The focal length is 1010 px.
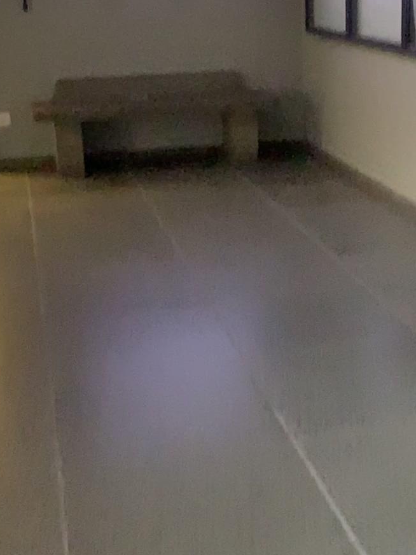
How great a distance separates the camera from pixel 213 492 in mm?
2747

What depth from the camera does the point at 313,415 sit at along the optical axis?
3.16m

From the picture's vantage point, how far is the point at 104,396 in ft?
11.1

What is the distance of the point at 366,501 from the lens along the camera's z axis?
2647 millimetres

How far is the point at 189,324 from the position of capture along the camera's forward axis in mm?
3969

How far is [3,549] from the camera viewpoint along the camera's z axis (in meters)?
2.55
